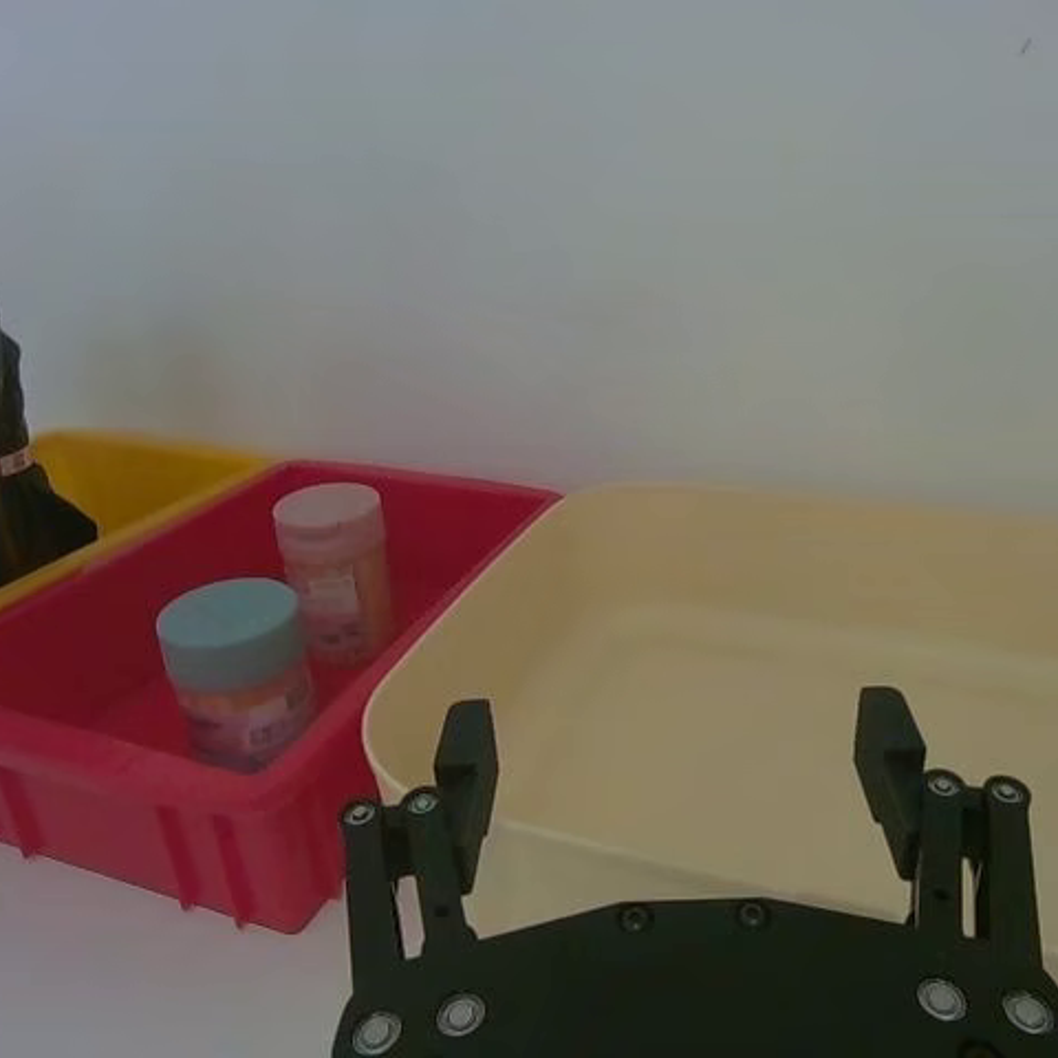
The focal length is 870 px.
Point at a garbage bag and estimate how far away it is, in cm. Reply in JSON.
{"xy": [3, 523], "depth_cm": 44.7}
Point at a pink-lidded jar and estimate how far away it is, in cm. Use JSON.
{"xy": [331, 530], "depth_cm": 39.5}
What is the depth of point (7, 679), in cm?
34.6
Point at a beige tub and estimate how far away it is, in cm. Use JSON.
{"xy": [673, 644], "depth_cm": 45.0}
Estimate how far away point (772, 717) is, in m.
0.403
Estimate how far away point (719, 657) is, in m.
0.442
